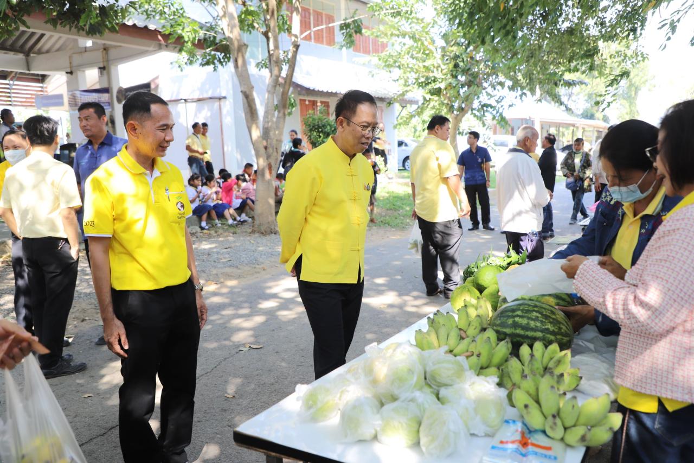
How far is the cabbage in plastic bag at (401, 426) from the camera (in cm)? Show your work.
Edge pixels: (399, 399), (399, 447)
Actual size ≈ 17.3 cm
Size in pixels = 447 - 399 = 48 px
Focal length ≈ 530 px
Distance from the camera = focal length × actual size / size in pixels = 530 × 17.3 / 48 = 191.0 cm
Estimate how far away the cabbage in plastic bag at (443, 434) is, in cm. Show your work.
Edge pixels: (441, 404), (441, 458)
Actual size ≈ 18.5 cm
Size in pixels = 458 - 404 = 54 px
Distance from the camera = focal length × actual size / size in pixels = 530 × 18.5 / 54 = 181.6 cm
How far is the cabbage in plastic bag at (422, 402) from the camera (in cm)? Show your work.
Edge pixels: (398, 400), (441, 404)
Actual size ≈ 16.3 cm
Size in pixels = √((441 - 398)² + (404 - 400)²) = 43 px
Distance from the camera = focal length × actual size / size in pixels = 530 × 16.3 / 43 = 200.9 cm
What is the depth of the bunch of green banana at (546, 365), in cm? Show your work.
Edge pixels: (500, 368), (579, 370)
Actual size ≈ 33.6 cm
Size in pixels = √((579 - 500)² + (370 - 368)²) = 79 px
Distance from the camera = focal length × actual size / size in pixels = 530 × 33.6 / 79 = 225.4 cm
